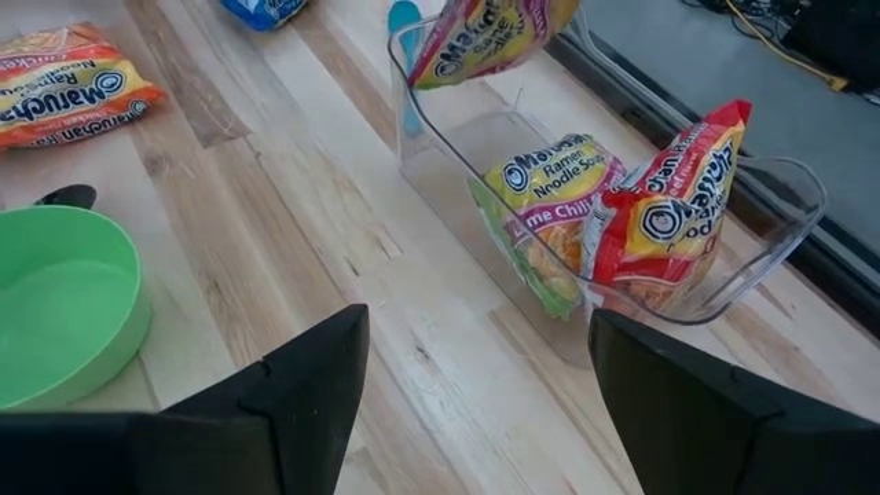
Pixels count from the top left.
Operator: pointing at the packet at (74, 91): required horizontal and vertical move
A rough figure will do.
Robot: left: 287 mm, then up: 51 mm
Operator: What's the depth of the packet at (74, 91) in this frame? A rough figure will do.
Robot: roughly 335 mm
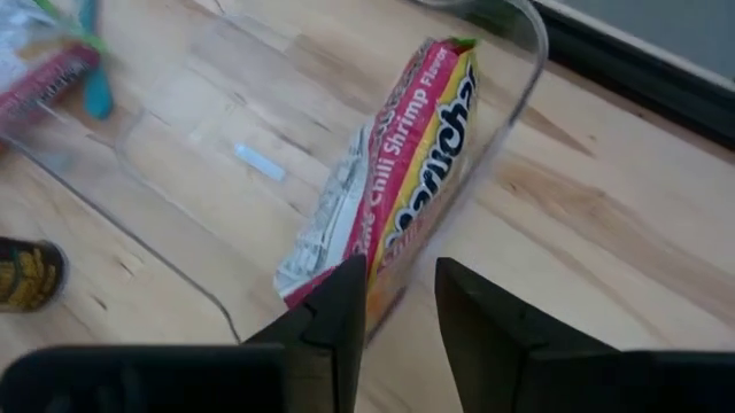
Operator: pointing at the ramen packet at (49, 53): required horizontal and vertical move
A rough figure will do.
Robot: left: 238 mm, then up: 67 mm
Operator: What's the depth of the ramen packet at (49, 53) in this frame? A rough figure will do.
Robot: roughly 264 mm
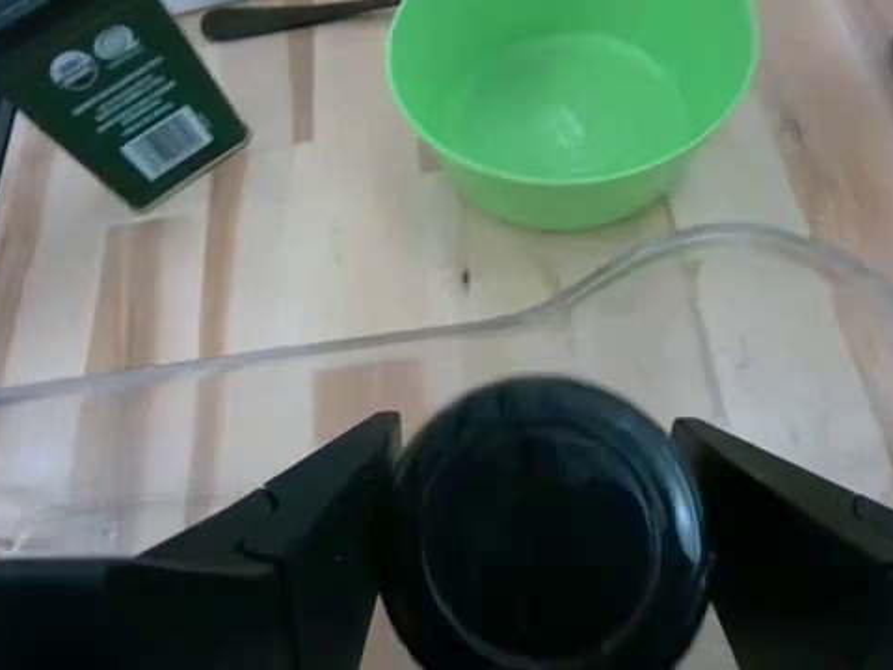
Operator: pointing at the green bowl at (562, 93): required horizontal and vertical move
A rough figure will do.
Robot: right: 21 mm, then up: 62 mm
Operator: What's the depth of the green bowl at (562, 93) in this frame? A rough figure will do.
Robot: roughly 243 mm
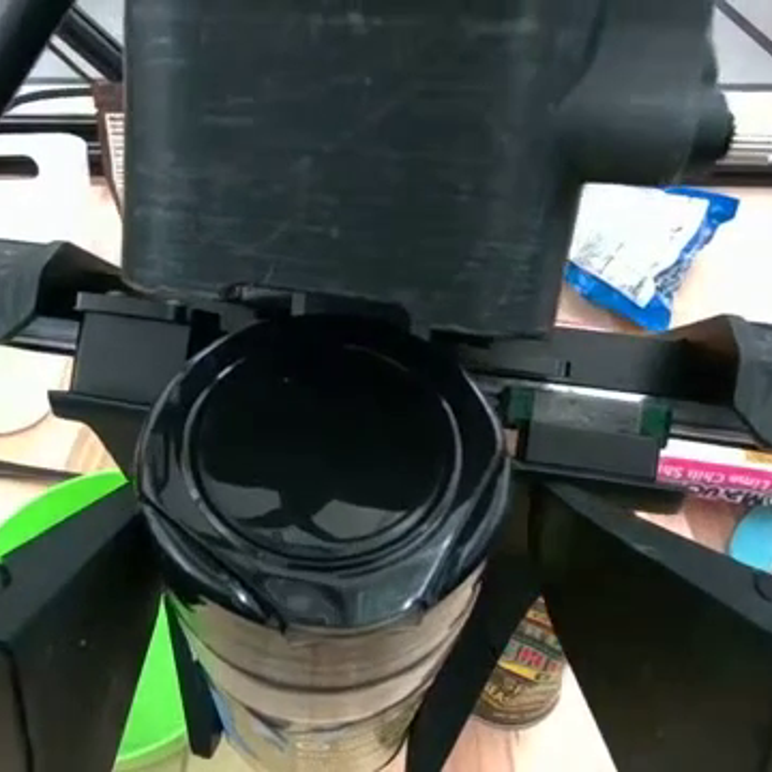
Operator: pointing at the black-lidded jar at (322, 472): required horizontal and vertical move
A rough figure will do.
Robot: left: 7 mm, then up: 18 mm
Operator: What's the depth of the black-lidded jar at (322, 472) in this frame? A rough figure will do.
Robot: roughly 82 mm
